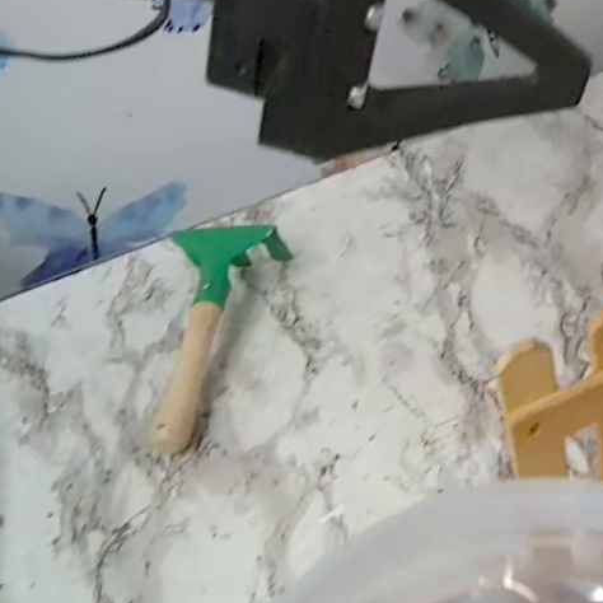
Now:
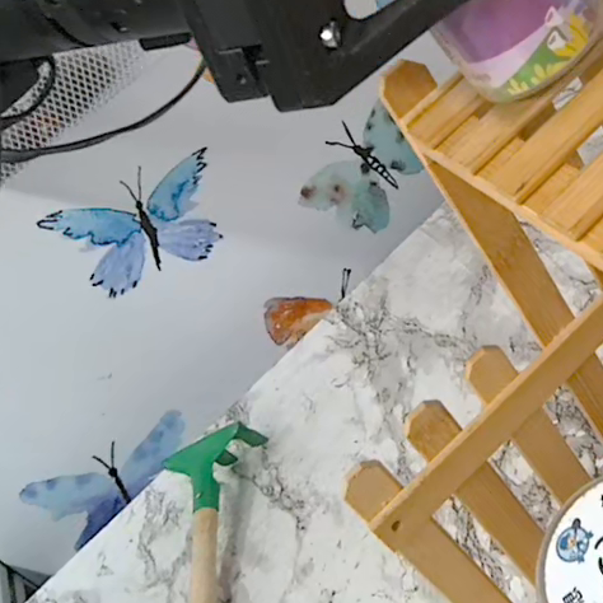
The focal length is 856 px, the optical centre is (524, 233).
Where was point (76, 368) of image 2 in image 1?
[99, 90]
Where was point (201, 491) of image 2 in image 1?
[210, 284]
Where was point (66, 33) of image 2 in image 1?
moved
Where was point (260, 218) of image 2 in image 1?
hidden
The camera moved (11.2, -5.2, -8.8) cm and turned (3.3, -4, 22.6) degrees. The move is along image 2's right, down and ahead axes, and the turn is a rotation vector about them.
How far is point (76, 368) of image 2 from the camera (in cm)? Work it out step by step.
Same point in image 1: (99, 90)
Lens distortion: small, but non-square pixels can throw off triangulation
Depth by eye ≈ 74.5 cm
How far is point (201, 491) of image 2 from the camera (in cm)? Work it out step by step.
Same point in image 1: (210, 284)
Lens distortion: small, but non-square pixels can throw off triangulation
Depth by eye ≈ 63.6 cm
